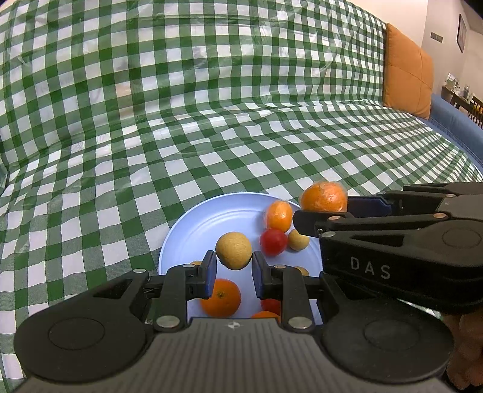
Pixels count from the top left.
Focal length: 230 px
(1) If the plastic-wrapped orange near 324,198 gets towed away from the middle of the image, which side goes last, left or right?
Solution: left
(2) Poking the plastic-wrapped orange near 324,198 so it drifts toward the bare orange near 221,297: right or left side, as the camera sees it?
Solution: right
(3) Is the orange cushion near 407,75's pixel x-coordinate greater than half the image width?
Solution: yes
